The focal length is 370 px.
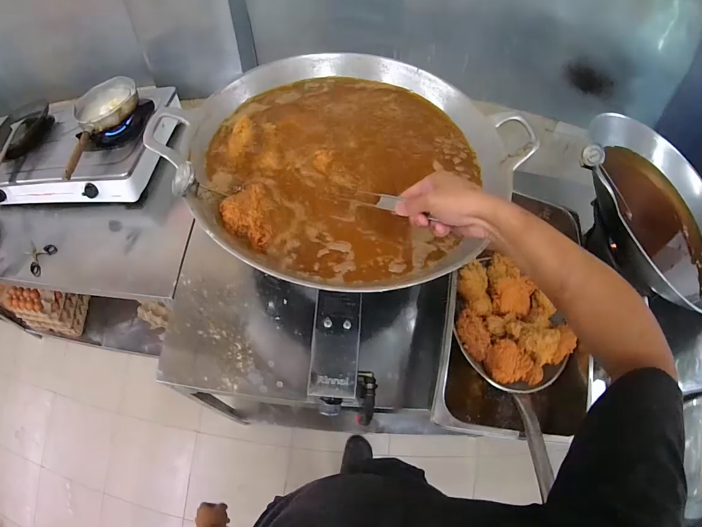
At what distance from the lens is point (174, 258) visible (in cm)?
95.8

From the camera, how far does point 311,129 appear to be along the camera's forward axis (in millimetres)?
637

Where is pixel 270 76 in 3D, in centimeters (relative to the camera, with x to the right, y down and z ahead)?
(-15.1, -38.6, 68.5)

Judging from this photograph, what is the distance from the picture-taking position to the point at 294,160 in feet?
1.965

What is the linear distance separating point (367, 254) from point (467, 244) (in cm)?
15.2

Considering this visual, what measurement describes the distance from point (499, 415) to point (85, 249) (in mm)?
1091

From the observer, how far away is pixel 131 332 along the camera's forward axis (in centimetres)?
133.2

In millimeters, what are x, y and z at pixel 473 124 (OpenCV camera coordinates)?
(236, -257, 639)

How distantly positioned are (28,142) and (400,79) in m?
1.129

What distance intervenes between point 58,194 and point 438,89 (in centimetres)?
99.0

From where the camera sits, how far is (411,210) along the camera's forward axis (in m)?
0.436

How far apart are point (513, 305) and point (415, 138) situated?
1.194 feet

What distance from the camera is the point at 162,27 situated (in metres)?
0.808

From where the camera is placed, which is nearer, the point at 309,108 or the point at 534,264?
the point at 534,264

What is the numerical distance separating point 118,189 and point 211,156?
0.400m

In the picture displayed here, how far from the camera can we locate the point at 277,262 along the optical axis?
1.686 ft

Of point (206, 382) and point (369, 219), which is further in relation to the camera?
point (206, 382)

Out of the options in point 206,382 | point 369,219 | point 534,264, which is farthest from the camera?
point 206,382

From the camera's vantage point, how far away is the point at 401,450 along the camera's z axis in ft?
4.524

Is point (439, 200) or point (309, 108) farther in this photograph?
point (309, 108)

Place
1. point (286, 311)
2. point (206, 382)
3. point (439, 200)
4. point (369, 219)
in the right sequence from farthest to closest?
1. point (286, 311)
2. point (206, 382)
3. point (369, 219)
4. point (439, 200)

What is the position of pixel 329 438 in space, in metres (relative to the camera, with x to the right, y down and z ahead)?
(-0.067, 0.690, 1.362)

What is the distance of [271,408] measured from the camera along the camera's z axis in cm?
139.5
